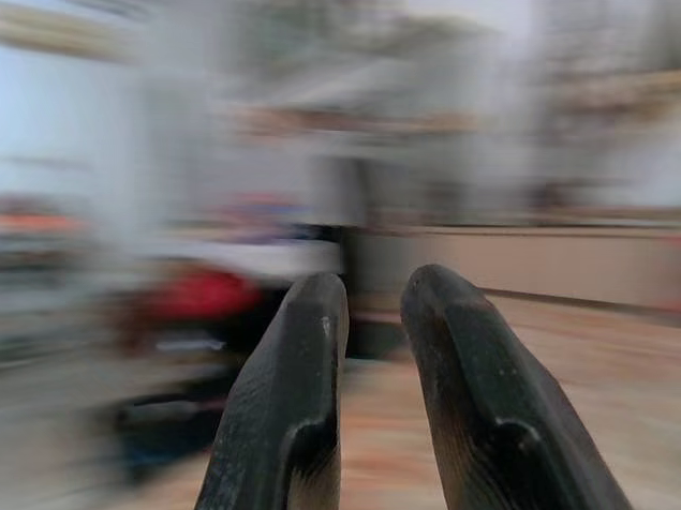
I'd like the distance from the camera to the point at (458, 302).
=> That's 3.0 inches.
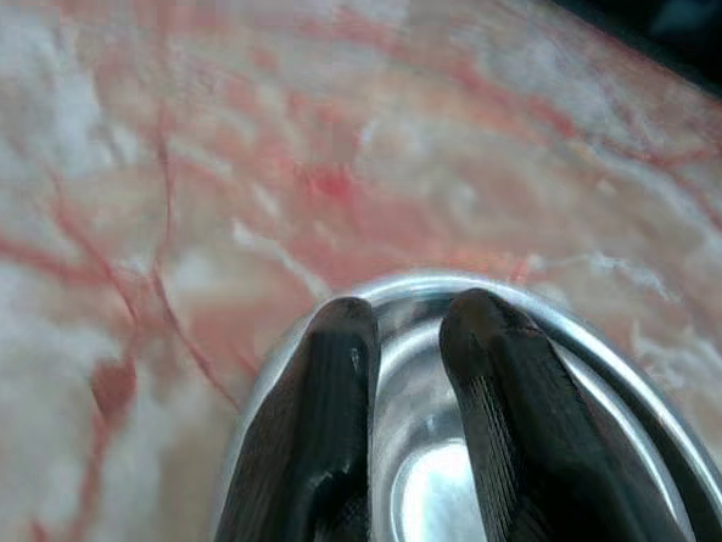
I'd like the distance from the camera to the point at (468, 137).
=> That's 14.0 inches.
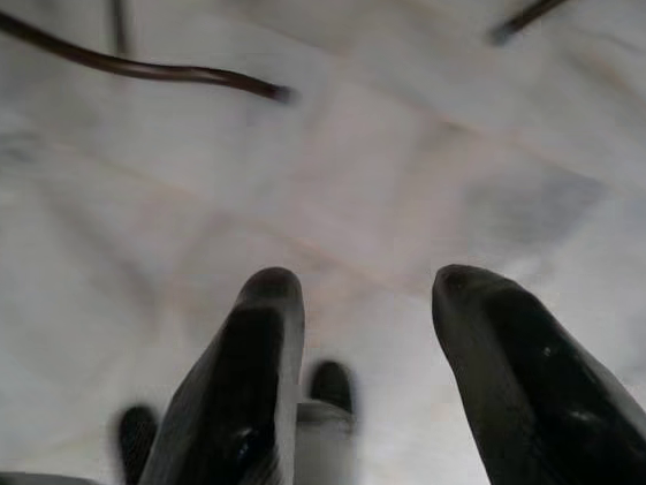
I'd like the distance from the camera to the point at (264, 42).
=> That's 32.8 inches.
